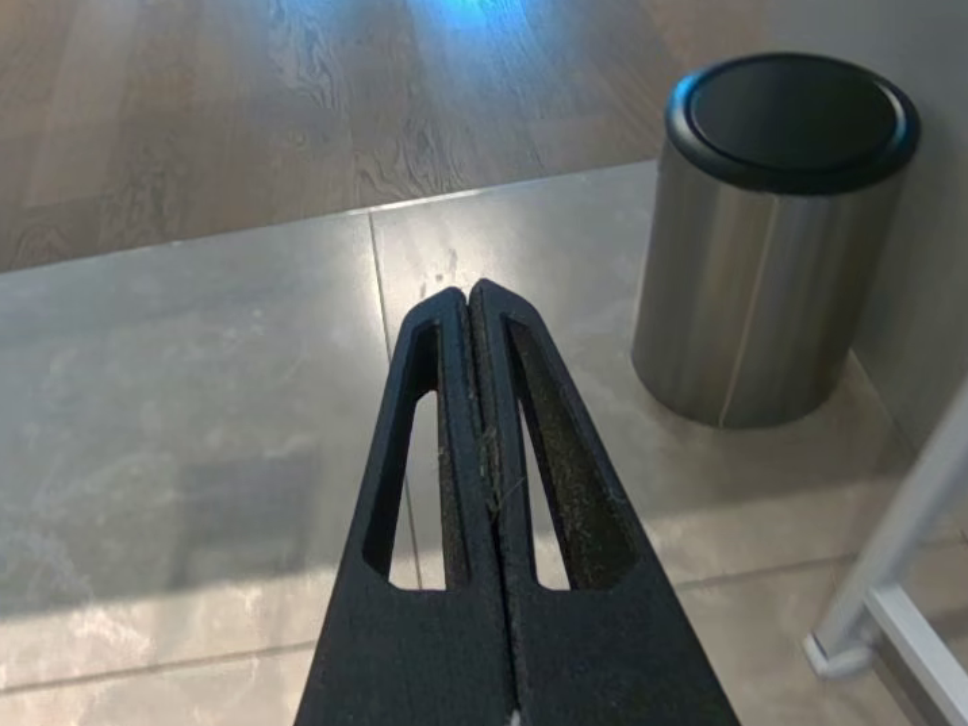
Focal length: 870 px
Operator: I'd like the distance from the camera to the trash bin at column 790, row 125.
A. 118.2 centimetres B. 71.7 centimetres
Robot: B. 71.7 centimetres
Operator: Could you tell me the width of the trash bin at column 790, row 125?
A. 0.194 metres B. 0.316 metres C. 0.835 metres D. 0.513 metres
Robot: A. 0.194 metres
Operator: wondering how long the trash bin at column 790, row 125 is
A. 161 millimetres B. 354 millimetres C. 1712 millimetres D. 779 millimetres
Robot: B. 354 millimetres
